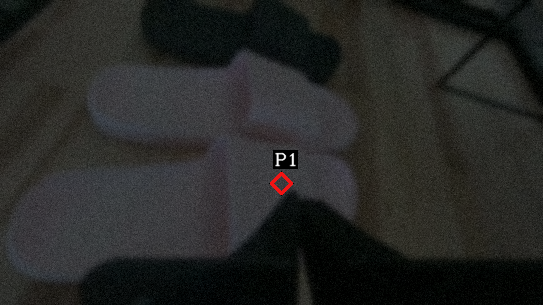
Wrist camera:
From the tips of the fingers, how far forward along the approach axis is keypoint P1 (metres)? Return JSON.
{"value_m": 0.086}
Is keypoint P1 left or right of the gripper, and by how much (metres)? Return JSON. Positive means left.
{"left_m": 0.005}
